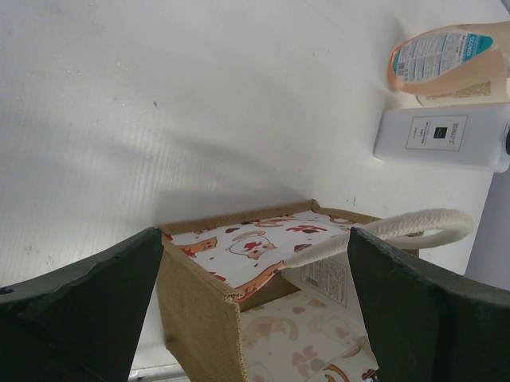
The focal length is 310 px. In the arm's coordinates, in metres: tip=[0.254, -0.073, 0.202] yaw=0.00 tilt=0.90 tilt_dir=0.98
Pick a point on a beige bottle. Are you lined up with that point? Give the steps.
Beige bottle: pixel (447, 60)
Spot straight below the gripper: (147, 186)
Error right in the picture ~ 0.357 m
Error up in the picture ~ 0.146 m
Picture right, in the arm's axes = (cos(yaw), sin(yaw)) = (cos(0.00), sin(0.00)) = (1.000, 0.000)
Picture up, in the arm's axes = (-sin(yaw), cos(yaw)) = (0.000, 1.000)
Move = error right * picture right + error up * picture up = 0.357 * (1.000, 0.000) + 0.146 * (0.000, 1.000) = (0.357, 0.146) m
New position = tip + move = (0.254, -0.073) + (0.357, 0.146) = (0.611, 0.073) m
Distance to move = sqrt(0.357**2 + 0.146**2) = 0.386 m
Lined up (within 0.02 m)? 0.386 >= 0.02, so no
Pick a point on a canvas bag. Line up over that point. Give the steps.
Canvas bag: pixel (201, 306)
Spot straight below the gripper: (147, 186)
Error right in the picture ~ 0.008 m
Error up in the picture ~ -0.080 m
Picture right, in the arm's axes = (cos(yaw), sin(yaw)) = (cos(0.00), sin(0.00)) = (1.000, 0.000)
Picture up, in the arm's axes = (-sin(yaw), cos(yaw)) = (0.000, 1.000)
Move = error right * picture right + error up * picture up = 0.008 * (1.000, 0.000) + (-0.080) * (0.000, 1.000) = (0.008, -0.080) m
New position = tip + move = (0.254, -0.073) + (0.008, -0.080) = (0.262, -0.153) m
Distance to move = sqrt(0.008**2 + (-0.080)**2) = 0.080 m
Lined up already (within 0.02 m)? 0.080 >= 0.02, so no
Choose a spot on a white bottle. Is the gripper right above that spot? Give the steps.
White bottle: pixel (464, 137)
Spot straight below the gripper: (147, 186)
Error right in the picture ~ 0.343 m
Error up in the picture ~ 0.048 m
Picture right, in the arm's axes = (cos(yaw), sin(yaw)) = (cos(0.00), sin(0.00)) = (1.000, 0.000)
Picture up, in the arm's axes = (-sin(yaw), cos(yaw)) = (0.000, 1.000)
Move = error right * picture right + error up * picture up = 0.343 * (1.000, 0.000) + 0.048 * (0.000, 1.000) = (0.343, 0.048) m
New position = tip + move = (0.254, -0.073) + (0.343, 0.048) = (0.597, -0.025) m
Distance to move = sqrt(0.343**2 + 0.048**2) = 0.346 m
Lined up (within 0.02 m)? 0.346 >= 0.02, so no
